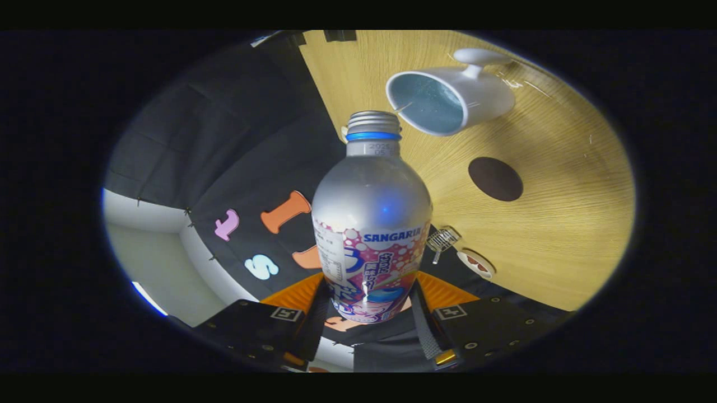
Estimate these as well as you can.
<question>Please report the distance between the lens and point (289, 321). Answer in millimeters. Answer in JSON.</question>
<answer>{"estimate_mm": 65}</answer>
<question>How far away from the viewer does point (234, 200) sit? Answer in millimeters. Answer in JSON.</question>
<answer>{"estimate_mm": 730}</answer>
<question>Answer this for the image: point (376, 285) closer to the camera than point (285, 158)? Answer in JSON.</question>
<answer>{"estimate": true}</answer>
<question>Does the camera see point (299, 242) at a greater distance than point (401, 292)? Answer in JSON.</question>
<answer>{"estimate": true}</answer>
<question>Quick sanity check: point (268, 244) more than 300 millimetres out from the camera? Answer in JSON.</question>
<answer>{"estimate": true}</answer>
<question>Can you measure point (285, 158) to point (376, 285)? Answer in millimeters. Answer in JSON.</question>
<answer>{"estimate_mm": 780}</answer>
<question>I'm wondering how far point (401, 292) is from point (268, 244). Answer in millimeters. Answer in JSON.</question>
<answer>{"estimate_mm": 813}</answer>
